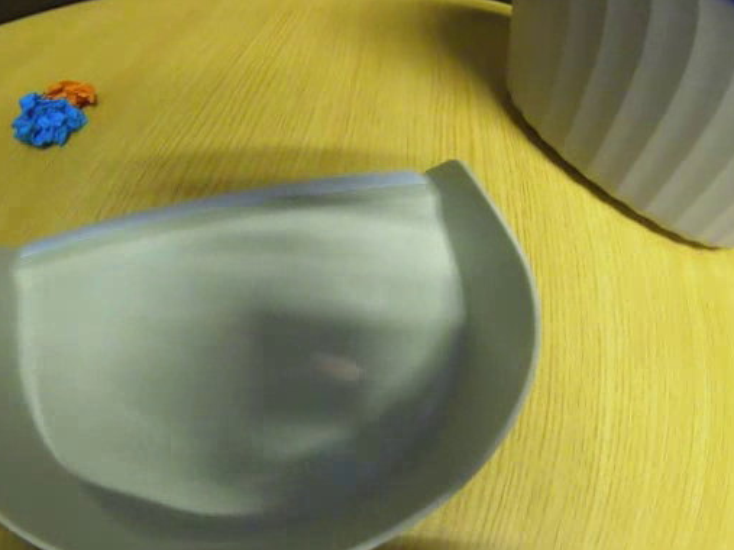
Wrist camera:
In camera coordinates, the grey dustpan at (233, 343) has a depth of 158 mm.
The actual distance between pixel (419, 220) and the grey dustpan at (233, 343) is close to 91 mm.
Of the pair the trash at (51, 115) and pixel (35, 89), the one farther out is pixel (35, 89).
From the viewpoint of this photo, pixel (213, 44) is 283 mm away.
